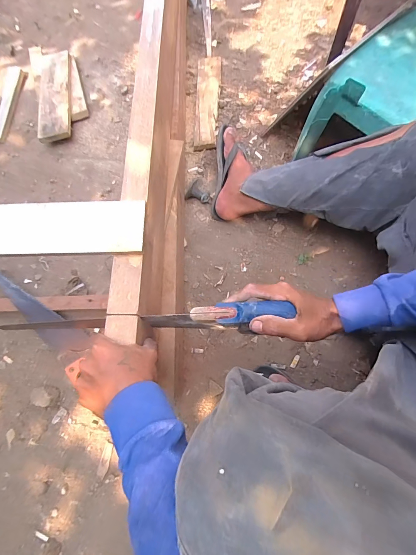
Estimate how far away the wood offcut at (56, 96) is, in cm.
91.4
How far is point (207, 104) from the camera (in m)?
0.888
